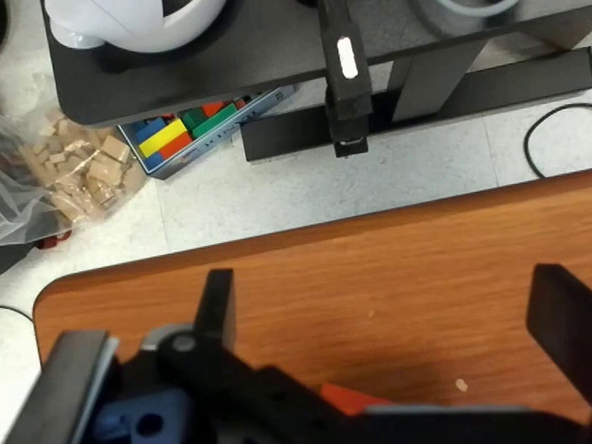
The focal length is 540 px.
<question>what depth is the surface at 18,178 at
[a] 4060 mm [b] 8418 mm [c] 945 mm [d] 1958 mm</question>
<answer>[c] 945 mm</answer>
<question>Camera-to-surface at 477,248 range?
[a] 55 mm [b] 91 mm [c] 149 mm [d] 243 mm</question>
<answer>[d] 243 mm</answer>
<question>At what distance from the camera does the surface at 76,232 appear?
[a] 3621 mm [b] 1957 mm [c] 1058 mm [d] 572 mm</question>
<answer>[c] 1058 mm</answer>
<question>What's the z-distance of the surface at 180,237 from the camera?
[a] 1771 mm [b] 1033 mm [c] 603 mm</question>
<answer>[b] 1033 mm</answer>
